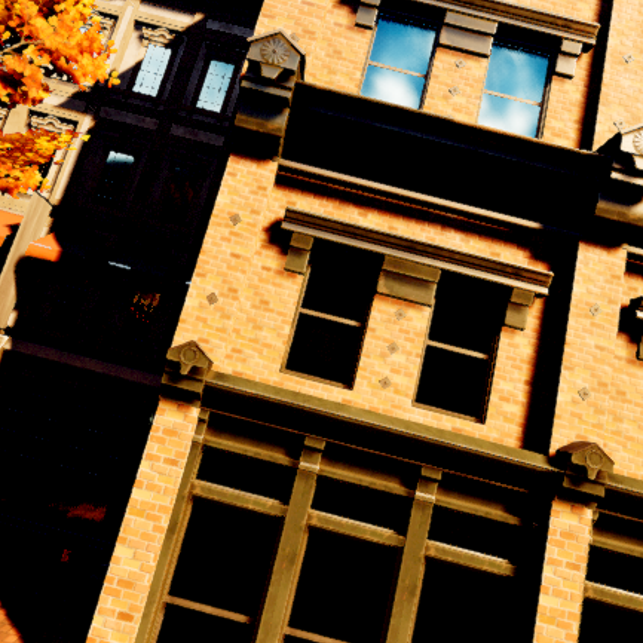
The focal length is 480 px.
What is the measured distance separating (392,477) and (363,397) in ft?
3.51

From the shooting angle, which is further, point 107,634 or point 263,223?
point 263,223

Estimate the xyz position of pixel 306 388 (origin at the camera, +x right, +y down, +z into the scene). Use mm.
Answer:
(-221, 884, 6342)

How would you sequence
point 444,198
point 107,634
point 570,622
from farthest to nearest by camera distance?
point 444,198 → point 570,622 → point 107,634

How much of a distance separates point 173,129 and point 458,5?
678cm

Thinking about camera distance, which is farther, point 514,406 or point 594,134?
point 594,134

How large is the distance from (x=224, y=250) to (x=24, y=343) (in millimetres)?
6203

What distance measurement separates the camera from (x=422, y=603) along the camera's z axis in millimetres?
5982

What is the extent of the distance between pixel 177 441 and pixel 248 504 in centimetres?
118

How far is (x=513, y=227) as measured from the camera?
22.7ft

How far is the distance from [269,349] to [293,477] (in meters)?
1.67

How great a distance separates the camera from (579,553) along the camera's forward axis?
5.95 metres

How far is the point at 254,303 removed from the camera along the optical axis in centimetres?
648

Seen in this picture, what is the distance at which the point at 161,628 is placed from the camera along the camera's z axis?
5.74 meters

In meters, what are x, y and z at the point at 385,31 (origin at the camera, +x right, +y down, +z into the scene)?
(0.97, -4.54, 7.41)

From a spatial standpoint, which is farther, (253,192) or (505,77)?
(505,77)

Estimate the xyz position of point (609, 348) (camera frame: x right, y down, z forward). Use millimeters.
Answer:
(3801, 348, 6518)

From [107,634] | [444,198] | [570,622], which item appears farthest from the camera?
[444,198]

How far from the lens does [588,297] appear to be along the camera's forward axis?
6616 millimetres

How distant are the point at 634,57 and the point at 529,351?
190 inches

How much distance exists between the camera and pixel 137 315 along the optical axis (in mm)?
10357

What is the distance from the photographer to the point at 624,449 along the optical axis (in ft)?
21.5

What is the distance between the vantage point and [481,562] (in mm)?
6033
